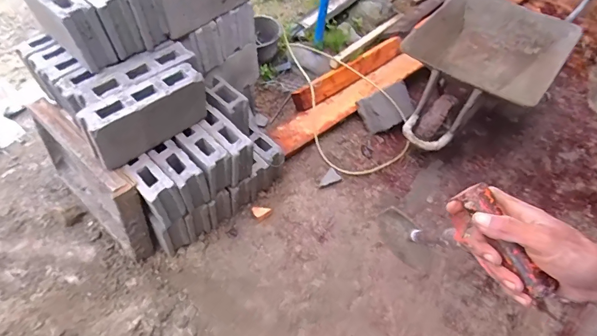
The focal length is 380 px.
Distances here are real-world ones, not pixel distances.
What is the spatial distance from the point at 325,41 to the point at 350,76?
37.3 centimetres

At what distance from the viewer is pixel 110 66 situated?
3.994 ft

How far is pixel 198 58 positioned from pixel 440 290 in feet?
4.36

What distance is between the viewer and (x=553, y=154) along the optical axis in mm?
2165

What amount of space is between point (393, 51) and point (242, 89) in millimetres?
1036

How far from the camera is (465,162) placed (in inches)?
80.83

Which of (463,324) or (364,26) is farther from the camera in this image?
(364,26)

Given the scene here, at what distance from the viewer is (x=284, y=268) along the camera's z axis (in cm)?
151.8

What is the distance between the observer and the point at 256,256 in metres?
1.53

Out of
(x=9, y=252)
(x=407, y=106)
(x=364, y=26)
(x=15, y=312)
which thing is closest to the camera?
(x=15, y=312)

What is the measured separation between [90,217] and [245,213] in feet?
2.06

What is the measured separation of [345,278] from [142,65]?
1090 mm

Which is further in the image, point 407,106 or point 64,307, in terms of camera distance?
point 407,106

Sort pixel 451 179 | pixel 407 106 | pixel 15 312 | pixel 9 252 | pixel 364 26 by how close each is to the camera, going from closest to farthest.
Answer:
pixel 15 312 → pixel 9 252 → pixel 451 179 → pixel 407 106 → pixel 364 26

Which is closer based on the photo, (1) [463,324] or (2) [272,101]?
(1) [463,324]

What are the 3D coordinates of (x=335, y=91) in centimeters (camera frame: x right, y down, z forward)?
(19.6, -40.2, 199.7)

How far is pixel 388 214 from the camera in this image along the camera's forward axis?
1.19 meters

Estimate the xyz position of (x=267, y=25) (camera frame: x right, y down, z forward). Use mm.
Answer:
(-188, -850, 2237)

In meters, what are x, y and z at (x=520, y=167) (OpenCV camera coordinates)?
(1.183, -0.005, 2.075)

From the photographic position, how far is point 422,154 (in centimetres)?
202.0

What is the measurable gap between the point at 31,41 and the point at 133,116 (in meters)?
0.51

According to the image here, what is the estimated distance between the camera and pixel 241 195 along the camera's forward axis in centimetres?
157.8

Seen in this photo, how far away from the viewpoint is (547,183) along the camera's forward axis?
2016 mm
